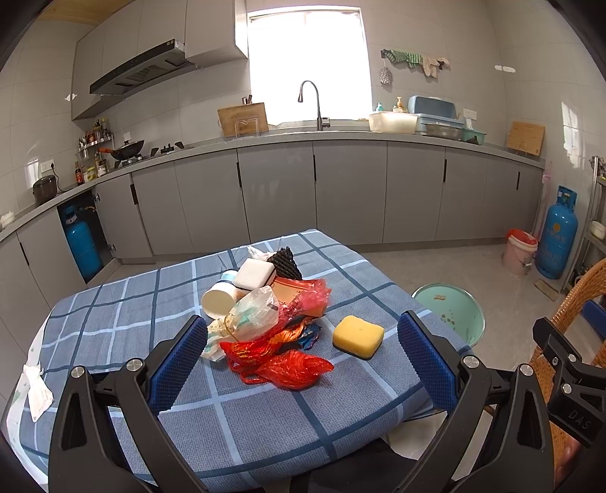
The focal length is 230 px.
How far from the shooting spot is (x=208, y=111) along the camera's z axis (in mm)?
1539

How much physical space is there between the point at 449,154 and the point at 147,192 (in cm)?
196.3

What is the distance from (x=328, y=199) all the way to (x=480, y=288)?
41.79 inches

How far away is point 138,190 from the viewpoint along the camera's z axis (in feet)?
4.224

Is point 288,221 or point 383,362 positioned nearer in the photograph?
point 383,362

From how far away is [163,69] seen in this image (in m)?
1.210

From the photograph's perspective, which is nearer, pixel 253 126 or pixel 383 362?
pixel 383 362

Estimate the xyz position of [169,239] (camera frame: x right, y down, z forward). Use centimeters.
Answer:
(-91.8, -6.7, 146.5)

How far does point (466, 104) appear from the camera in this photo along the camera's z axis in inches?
54.48

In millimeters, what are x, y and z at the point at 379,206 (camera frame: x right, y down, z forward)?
(477, -252, 1333)

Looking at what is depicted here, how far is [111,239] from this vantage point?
145.9 centimetres

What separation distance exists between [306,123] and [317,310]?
1642 mm

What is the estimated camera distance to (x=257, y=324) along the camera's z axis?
0.877 ft

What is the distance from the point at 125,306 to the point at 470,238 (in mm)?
1954

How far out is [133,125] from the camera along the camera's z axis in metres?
1.535

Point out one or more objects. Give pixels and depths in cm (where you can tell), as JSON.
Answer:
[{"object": "blue checked cloth", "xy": [125, 334], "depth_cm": 34.7}, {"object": "white sponge block", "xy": [254, 274], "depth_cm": 37.1}, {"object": "crumpled white tissue", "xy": [38, 387]}, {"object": "white cup", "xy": [218, 300], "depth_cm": 37.7}, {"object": "yellow sponge", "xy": [358, 336], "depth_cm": 30.9}]

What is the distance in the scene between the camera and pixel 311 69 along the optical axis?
1.385 meters

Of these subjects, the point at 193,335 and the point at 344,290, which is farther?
the point at 344,290
